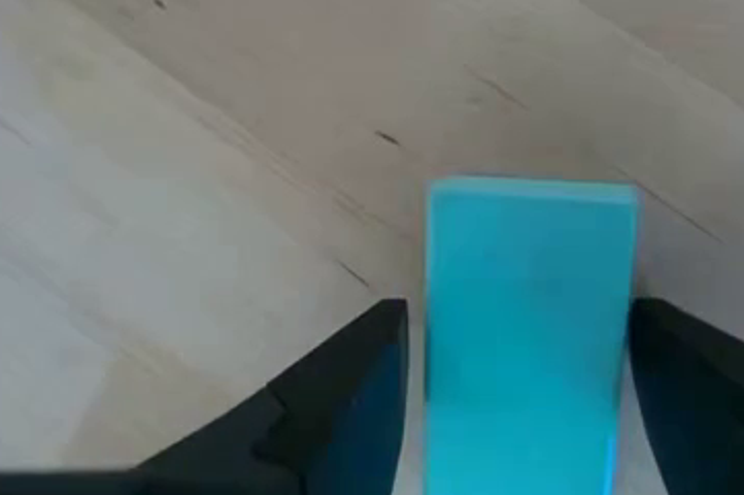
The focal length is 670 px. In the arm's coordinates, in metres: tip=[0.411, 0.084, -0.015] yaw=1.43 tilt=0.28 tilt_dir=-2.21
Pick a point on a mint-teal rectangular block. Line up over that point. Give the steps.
Mint-teal rectangular block: pixel (522, 355)
Going straight down, the gripper lands at: (522, 330)
Error right in the picture ≈ 0.003 m
Error up in the picture ≈ 0.001 m
Picture right, in the arm's axes = (cos(yaw), sin(yaw)) = (cos(1.43), sin(1.43)) = (0.140, 0.990)
Picture up, in the arm's axes = (-sin(yaw), cos(yaw)) = (-0.990, 0.140)
Move = error right × picture right + error up × picture up = 0.003 × (0.140, 0.990) + 0.001 × (-0.990, 0.140) = (-0.001, 0.003) m
Goal = tip + move = (0.411, 0.084) + (-0.001, 0.003) = (0.410, 0.087) m
Length of the move = √((-0.001)² + 0.003²) = 0.003 m
Lined up to begin with (within 0.02 m)? 0.003 < 0.02, so yes
